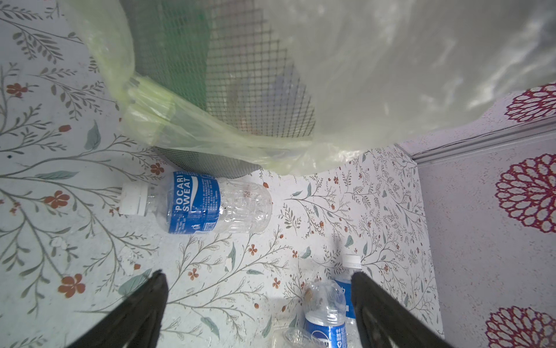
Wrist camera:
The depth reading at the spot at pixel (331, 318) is 26.8 cm.
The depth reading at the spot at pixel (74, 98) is 20.8 cm.
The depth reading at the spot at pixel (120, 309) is 6.9 cm.
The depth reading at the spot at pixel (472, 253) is 58.7 cm.
